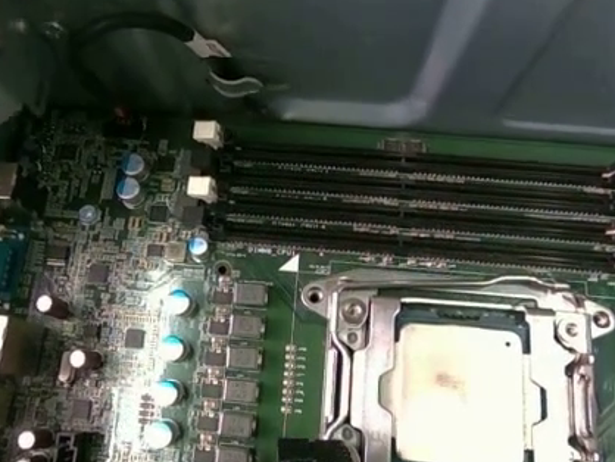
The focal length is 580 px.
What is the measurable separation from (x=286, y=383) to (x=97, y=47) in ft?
0.40

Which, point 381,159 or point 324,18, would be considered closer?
point 324,18

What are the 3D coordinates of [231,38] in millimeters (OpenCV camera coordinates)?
(-23, -58, 173)

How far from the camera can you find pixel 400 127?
21.5 centimetres

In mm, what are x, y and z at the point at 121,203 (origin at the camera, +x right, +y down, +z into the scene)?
(-67, -10, 204)

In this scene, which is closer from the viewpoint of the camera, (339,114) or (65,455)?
(65,455)

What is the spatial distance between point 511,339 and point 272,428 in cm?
8.0

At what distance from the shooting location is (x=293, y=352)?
19.3 cm

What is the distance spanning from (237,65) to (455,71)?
68 mm

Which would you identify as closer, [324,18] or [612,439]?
[324,18]

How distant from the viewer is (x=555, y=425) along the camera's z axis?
0.18 meters

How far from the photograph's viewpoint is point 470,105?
19.7cm

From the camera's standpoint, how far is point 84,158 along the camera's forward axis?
209 mm

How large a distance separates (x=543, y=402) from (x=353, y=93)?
0.382 ft

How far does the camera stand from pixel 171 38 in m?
0.17

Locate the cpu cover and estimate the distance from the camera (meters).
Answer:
[578,403], 0.185 meters

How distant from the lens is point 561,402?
7.25 inches

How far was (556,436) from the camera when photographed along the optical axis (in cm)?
18.1
